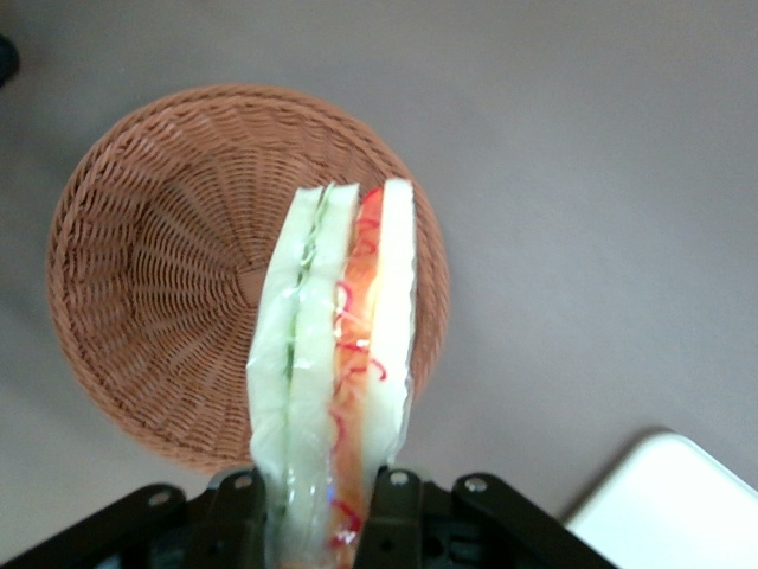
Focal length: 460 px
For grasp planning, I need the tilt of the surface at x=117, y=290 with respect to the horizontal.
62 degrees
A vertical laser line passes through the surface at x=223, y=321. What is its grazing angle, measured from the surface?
89 degrees
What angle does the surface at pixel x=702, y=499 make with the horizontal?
0 degrees
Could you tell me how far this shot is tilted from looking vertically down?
8 degrees
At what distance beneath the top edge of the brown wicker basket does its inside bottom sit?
44 millimetres
